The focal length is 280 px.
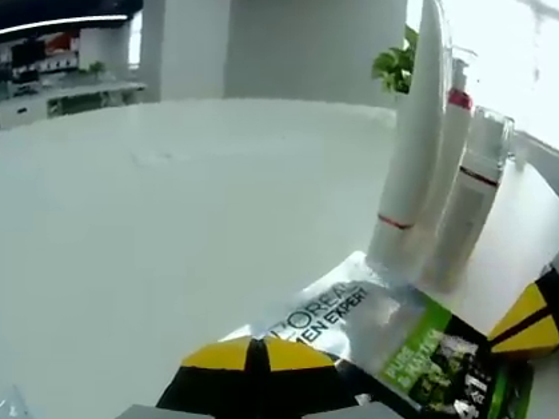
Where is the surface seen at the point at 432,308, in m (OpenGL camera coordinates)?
(0.095, -0.060, -0.148)

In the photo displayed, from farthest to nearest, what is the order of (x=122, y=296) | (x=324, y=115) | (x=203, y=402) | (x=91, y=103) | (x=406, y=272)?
(x=91, y=103)
(x=324, y=115)
(x=406, y=272)
(x=122, y=296)
(x=203, y=402)

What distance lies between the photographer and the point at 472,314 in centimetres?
14.4

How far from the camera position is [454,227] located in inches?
6.01

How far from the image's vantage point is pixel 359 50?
85.65 inches

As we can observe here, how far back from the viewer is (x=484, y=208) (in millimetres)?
142

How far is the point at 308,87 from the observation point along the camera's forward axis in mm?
2614

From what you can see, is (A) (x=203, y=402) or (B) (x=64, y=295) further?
(B) (x=64, y=295)

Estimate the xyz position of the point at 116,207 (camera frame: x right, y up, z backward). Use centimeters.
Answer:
(-12.9, 0.1, -19.9)

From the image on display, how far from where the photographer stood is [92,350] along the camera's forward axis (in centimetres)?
9.1

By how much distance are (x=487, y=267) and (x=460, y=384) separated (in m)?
0.138

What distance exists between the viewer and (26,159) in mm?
268

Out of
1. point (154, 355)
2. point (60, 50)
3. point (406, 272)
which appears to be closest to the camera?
point (154, 355)

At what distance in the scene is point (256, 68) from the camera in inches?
115.29

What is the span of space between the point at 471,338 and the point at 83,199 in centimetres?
30.3

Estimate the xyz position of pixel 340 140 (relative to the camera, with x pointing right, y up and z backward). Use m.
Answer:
(0.121, 0.133, -0.535)

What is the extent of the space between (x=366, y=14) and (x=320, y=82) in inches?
32.48

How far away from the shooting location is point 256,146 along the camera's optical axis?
409 millimetres

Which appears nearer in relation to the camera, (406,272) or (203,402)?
(203,402)

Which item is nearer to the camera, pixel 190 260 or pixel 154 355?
pixel 154 355

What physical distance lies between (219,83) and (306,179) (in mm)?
2711

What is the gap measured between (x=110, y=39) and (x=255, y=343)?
16.425 ft

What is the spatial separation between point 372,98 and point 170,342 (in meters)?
2.538
